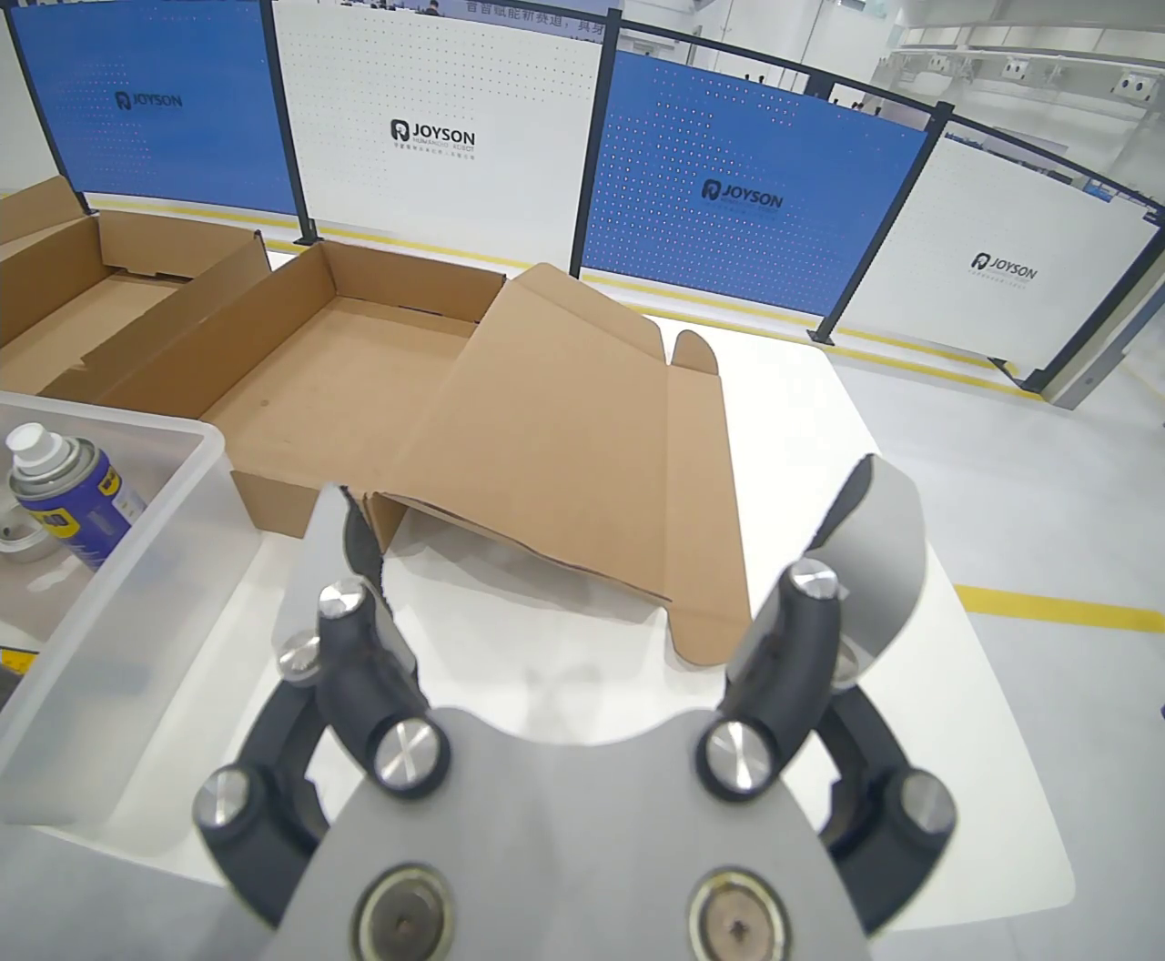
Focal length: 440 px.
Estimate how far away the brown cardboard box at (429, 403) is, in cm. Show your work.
Actual size ≈ 48.0 cm
Opposite edges: (189, 328), (734, 499)
Size in the image = √((734 − 189)² + (499 − 328)²) = 571 px
Distance from the camera = focal length × actual size ÷ size in the image = 440 × 48.0 ÷ 571 = 37.0 cm
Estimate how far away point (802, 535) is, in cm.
37.2
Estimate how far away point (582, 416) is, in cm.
37.4
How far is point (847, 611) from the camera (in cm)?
8.0
